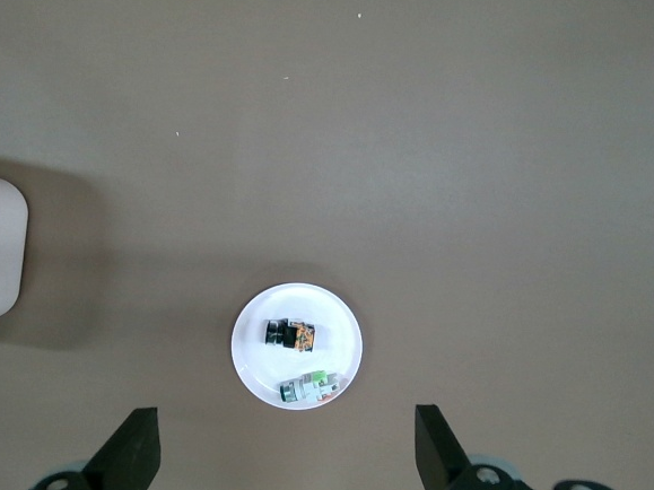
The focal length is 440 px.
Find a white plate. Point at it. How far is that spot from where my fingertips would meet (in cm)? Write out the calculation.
Where the fingertips would meet: at (286, 414), depth: about 16.4 cm
White plate: at (263, 366), depth: about 63.3 cm
Ahead = object depth - fingertip depth = 63.3 - 16.4 = 46.9 cm
Right of the fingertips: about -6.4 cm
Down from the fingertips: about 10.0 cm
Straight-line distance = sqrt(ahead^2 + right^2 + down^2) = sqrt(46.9^2 + (-6.4)^2 + 10.0^2) = 48.4 cm
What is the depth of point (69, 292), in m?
0.625
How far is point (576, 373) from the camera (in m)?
0.641
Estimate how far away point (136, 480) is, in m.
0.131
